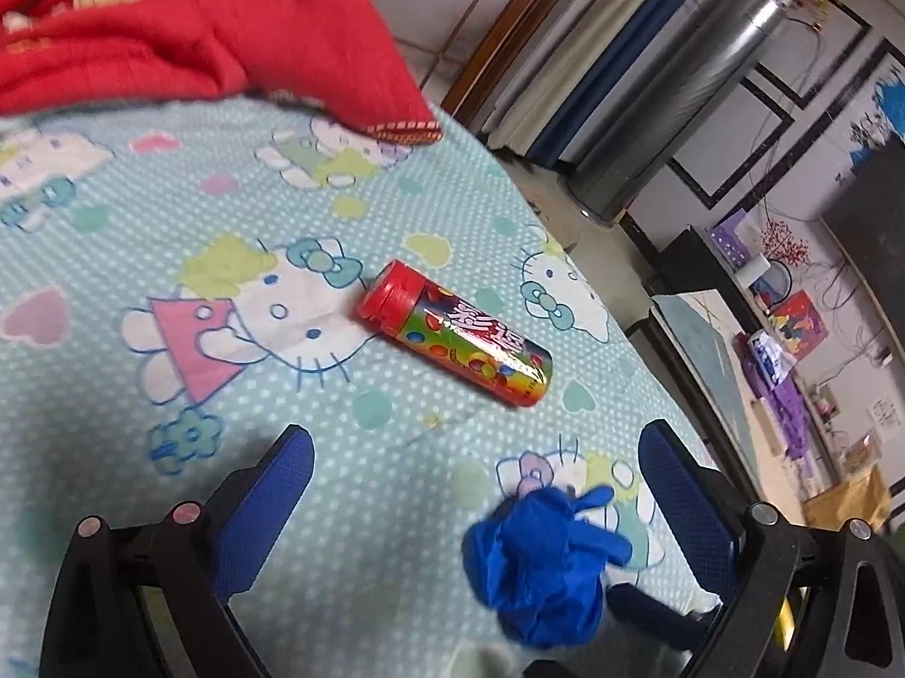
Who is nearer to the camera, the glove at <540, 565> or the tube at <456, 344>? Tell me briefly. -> Depth-wise, of the glove at <540, 565> and the tube at <456, 344>, the nearer is the glove.
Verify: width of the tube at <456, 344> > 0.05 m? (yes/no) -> no
